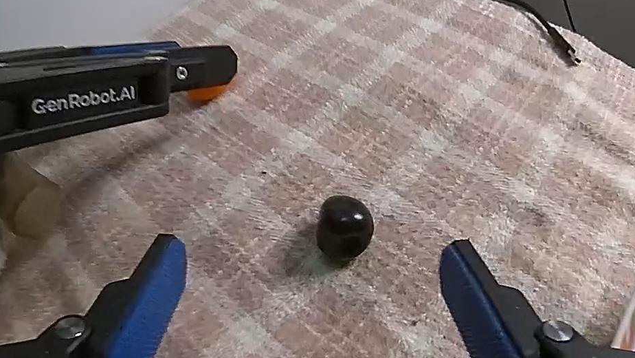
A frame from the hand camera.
Tell me the width of the dark round fruit in the real world. Side to side, the width of the dark round fruit is about 2.1 centimeters.
Work out how far the dark round fruit is from the camera's viewpoint. The estimated depth of the dark round fruit from the camera is 15.0 centimeters.
